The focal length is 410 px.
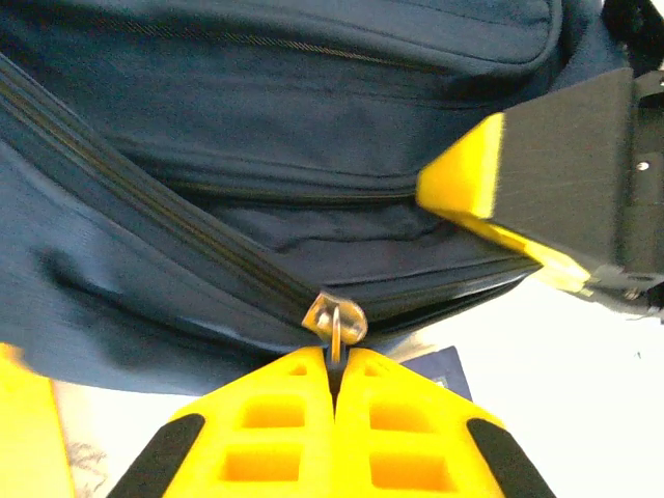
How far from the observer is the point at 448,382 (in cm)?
20.4

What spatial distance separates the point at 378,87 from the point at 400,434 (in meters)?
0.115

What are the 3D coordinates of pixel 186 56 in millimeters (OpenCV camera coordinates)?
(-41, -54, 114)

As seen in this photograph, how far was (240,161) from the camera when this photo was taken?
122 millimetres

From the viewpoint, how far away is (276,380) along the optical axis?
7.6 cm

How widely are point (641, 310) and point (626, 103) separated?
64 mm

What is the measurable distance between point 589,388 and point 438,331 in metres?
0.129

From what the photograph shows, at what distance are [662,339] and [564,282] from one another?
0.235 meters

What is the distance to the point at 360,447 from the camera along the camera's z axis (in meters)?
0.057

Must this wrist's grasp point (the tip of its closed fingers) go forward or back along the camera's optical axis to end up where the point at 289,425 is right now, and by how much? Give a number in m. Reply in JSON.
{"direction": "back", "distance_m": 0.022}

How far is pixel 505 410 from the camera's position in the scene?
0.244 metres

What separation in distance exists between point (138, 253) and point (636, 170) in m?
0.130

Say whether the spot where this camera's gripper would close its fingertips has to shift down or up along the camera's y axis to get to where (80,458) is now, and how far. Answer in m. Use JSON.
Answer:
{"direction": "down", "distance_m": 0.055}

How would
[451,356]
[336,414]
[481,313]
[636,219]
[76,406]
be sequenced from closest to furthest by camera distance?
[336,414] < [636,219] < [76,406] < [451,356] < [481,313]

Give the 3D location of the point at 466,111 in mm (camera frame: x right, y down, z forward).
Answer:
(55, -55, 163)

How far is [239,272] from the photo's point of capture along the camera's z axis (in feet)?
0.288

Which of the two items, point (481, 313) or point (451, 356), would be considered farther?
point (481, 313)

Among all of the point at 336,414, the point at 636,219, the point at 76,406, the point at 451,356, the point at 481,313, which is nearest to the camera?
the point at 336,414

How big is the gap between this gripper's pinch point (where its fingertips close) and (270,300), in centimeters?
2.4

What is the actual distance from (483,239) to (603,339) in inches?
8.91

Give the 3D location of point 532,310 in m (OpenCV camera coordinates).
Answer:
(0.136, 0.043, 0.271)

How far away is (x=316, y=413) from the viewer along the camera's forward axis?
0.213ft

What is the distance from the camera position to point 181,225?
0.085 meters

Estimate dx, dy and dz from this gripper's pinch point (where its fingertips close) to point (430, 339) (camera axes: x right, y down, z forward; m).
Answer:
(0.054, 0.022, 0.131)

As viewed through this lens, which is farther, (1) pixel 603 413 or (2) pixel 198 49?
(1) pixel 603 413

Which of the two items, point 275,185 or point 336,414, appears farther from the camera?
point 275,185

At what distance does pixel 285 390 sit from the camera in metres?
0.072
